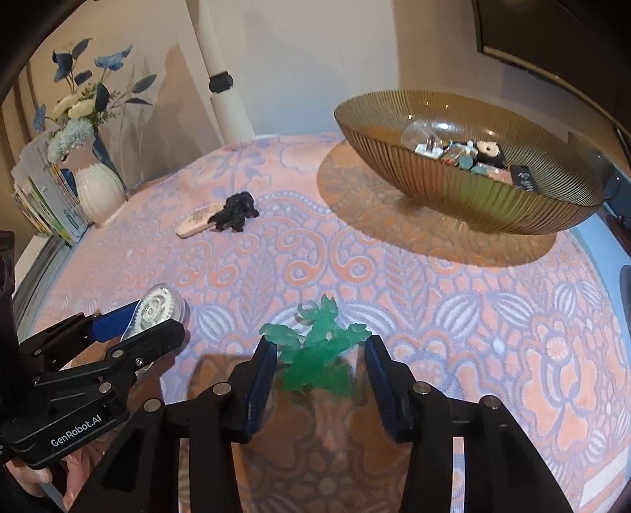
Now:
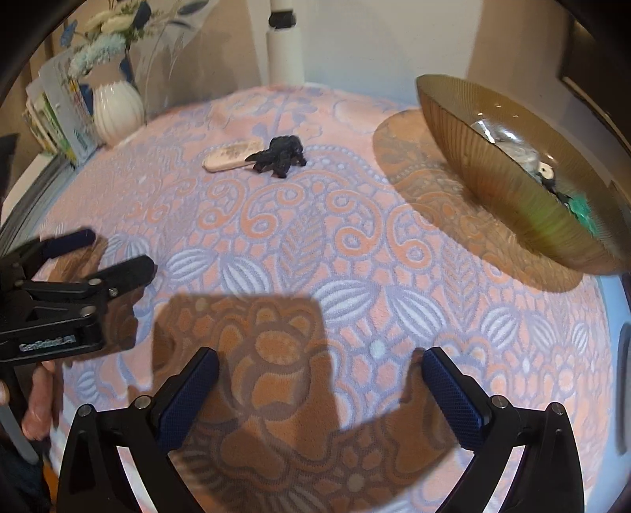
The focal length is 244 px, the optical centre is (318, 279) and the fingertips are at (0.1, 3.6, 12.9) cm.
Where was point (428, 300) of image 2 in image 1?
[374, 308]
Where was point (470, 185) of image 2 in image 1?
[407, 192]
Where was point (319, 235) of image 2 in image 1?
[272, 274]
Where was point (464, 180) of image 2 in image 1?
[402, 189]
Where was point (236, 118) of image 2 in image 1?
[199, 184]
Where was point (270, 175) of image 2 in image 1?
[230, 231]
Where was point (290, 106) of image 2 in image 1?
[242, 163]
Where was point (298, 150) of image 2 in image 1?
[248, 205]
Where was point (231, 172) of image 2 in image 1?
[199, 235]
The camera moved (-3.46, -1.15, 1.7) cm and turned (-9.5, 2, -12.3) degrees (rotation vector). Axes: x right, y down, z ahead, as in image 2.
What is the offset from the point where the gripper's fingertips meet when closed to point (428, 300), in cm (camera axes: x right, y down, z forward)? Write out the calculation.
In image 1: (374, 308)
Lens distortion: too large to triangulate
Estimated depth ≈ 12.3 cm
Right of the camera ≈ 6.0 cm
Down from the camera ≈ 1.1 cm
From the fingertips = (right, down, depth) − fingertips = (6.0, 1.1, 12.3) − (0.1, 3.6, 12.9) = (5.9, -2.5, -0.6) cm
Would closing now pinch that exact spot? no
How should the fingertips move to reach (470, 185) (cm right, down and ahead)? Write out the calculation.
In image 1: (407, 192)
Lens distortion: too large to triangulate
Estimated depth ≈ 13.4 cm
Right of the camera ≈ 10.4 cm
Down from the camera ≈ -6.4 cm
From the fingertips = (right, down, depth) − fingertips = (10.4, -6.4, 13.4) − (0.1, 3.6, 12.9) = (10.3, -10.0, 0.5) cm
Would closing now pinch that exact spot? no
